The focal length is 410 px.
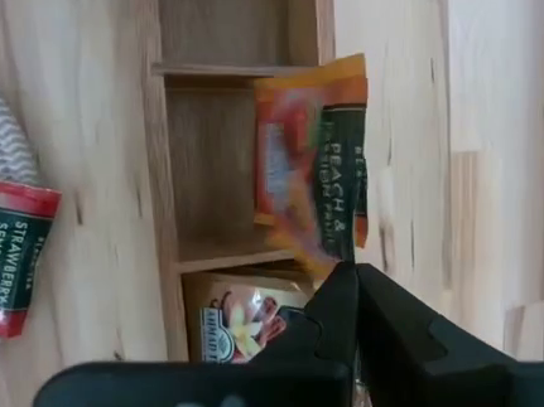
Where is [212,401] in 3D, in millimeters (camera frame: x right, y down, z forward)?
(-5, 18, 37)

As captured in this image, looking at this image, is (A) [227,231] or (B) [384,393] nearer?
(B) [384,393]

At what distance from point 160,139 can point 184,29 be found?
7.0 cm

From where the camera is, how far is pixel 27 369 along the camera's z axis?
0.202 meters

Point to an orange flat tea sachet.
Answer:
(313,166)

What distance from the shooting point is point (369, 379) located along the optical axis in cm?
8.7

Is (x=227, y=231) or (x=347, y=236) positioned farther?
(x=227, y=231)

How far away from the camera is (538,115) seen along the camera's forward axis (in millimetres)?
269

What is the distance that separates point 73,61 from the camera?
0.636 ft

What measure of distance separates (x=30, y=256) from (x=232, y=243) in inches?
3.38

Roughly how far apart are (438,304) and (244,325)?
5.89 inches

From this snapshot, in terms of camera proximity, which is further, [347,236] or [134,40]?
[134,40]

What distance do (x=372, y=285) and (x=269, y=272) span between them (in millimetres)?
93

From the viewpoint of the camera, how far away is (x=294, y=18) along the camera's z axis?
0.196 m

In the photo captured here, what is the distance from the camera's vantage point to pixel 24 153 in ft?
0.614

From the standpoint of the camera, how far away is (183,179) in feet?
0.680

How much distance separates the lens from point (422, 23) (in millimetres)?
238

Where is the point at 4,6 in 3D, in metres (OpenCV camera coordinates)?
(-0.112, -0.083, 0.185)
